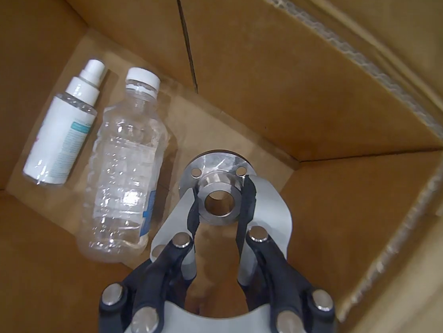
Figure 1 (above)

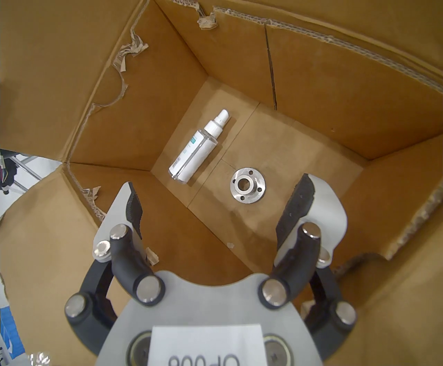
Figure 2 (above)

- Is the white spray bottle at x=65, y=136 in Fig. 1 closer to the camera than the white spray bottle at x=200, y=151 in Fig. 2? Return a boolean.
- True
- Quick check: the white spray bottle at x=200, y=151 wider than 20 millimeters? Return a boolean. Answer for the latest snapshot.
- True
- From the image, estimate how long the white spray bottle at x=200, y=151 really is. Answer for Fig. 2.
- About 138 millimeters
